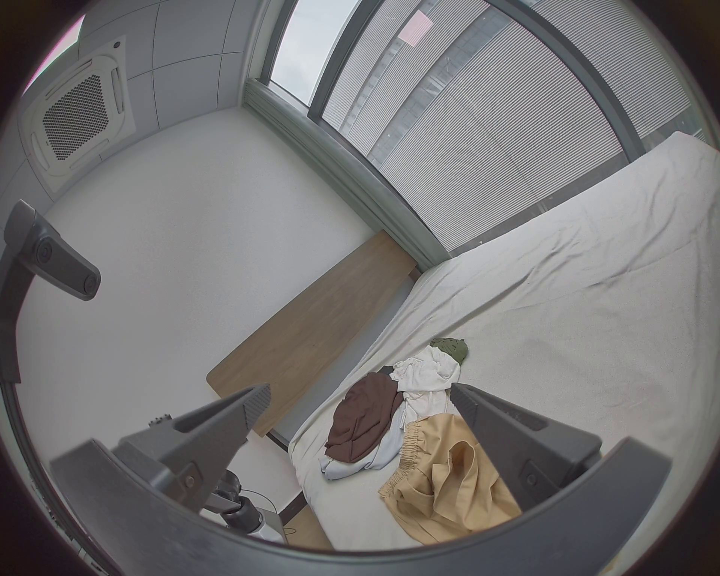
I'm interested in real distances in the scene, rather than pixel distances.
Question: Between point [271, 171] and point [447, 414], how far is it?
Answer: 172.1 centimetres.

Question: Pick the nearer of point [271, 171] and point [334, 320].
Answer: Point [334, 320].

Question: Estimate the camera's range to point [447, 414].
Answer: 33.8 centimetres.

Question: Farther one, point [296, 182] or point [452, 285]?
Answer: Point [296, 182].

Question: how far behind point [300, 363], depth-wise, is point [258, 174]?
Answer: 29.4 centimetres.

